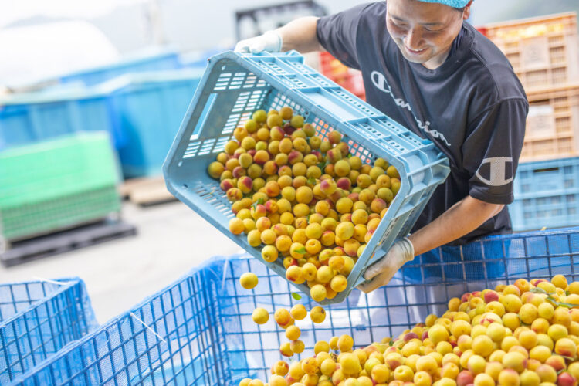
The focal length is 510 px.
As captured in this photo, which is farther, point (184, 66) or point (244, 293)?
point (184, 66)

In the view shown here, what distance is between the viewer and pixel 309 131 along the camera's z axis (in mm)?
1564

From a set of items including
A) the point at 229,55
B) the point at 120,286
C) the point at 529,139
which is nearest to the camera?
the point at 229,55

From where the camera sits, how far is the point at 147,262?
4.38 m

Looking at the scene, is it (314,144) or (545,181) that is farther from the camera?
(545,181)

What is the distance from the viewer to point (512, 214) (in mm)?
2783

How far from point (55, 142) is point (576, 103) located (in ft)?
14.4

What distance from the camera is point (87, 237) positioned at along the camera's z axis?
499 cm

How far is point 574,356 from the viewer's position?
108 centimetres

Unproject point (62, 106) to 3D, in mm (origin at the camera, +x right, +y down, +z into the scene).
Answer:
(-2643, -1000, 5871)

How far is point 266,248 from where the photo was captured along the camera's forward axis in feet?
4.35

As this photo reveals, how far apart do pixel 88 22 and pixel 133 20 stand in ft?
3.45

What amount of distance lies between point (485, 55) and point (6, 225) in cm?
470

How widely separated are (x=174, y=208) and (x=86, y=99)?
66.8 inches

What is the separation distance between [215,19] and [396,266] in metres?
10.7

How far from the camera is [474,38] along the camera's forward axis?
4.50 ft

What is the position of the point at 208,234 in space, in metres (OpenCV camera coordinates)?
(-0.80, 0.41, 4.98)

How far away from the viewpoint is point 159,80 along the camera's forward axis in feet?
21.0

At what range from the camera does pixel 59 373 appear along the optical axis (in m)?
1.06

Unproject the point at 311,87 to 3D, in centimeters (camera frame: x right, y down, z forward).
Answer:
(6, -28, 137)

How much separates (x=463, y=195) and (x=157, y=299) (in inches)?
38.4

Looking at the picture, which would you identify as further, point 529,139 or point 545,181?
point 529,139

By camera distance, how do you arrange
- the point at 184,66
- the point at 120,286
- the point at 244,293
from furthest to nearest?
1. the point at 184,66
2. the point at 120,286
3. the point at 244,293
